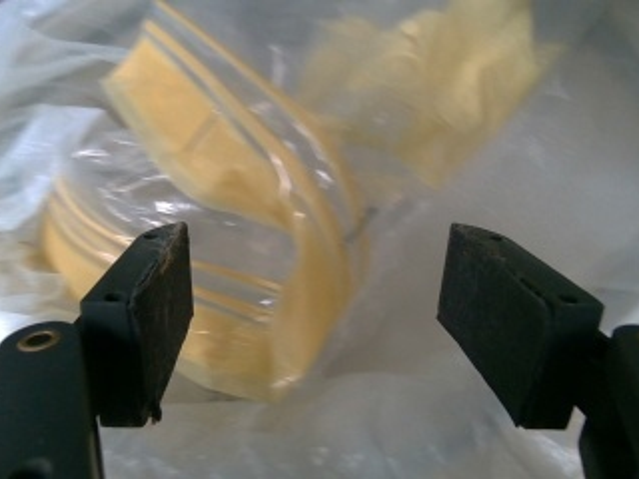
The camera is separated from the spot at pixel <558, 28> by 16 cm.
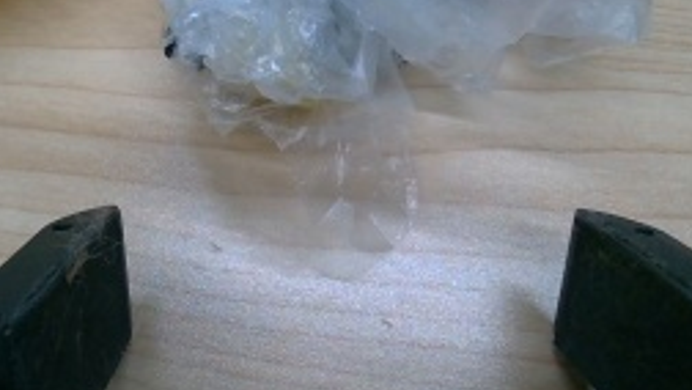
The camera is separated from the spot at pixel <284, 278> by 11 cm.
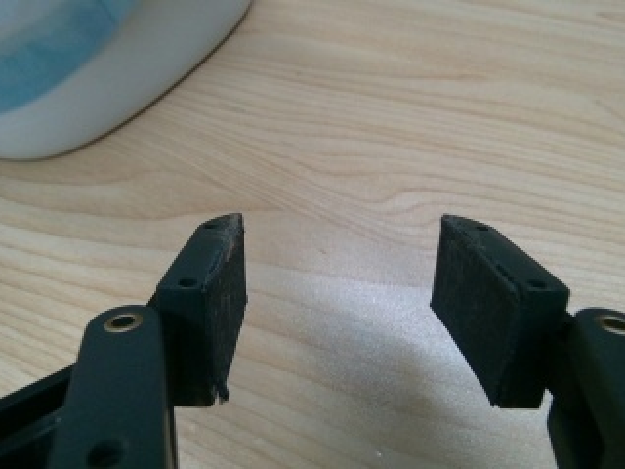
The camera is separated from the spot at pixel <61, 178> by 17 cm.
